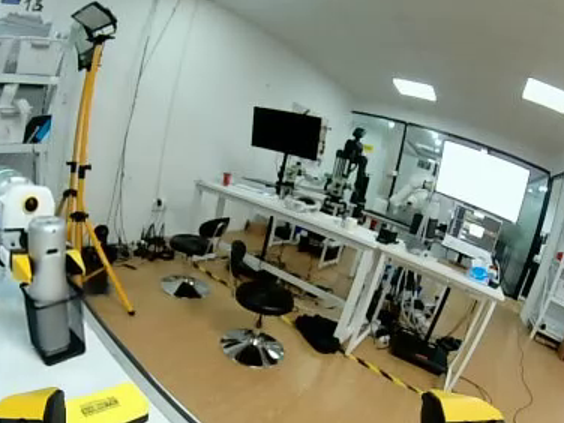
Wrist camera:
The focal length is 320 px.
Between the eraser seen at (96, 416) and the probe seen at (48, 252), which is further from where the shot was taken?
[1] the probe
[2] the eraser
1
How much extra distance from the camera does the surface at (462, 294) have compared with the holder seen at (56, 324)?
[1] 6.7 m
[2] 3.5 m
2
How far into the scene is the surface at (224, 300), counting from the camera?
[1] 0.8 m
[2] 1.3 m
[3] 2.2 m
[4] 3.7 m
3
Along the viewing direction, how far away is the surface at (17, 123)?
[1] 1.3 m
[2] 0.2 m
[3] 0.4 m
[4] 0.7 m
1
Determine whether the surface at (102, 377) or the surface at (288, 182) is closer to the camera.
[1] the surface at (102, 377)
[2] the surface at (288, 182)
1
